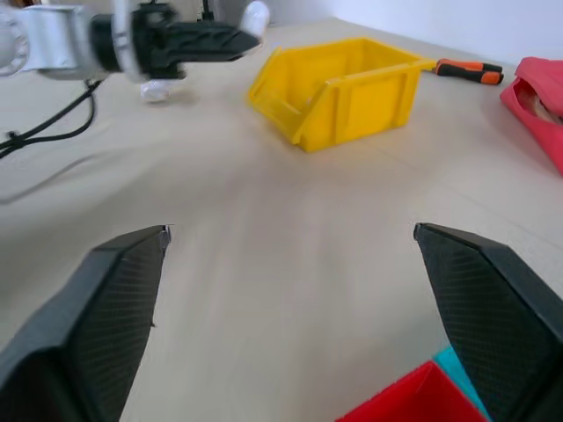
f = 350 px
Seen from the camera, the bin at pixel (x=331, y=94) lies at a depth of 348 mm.
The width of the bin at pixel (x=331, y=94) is 192 mm.
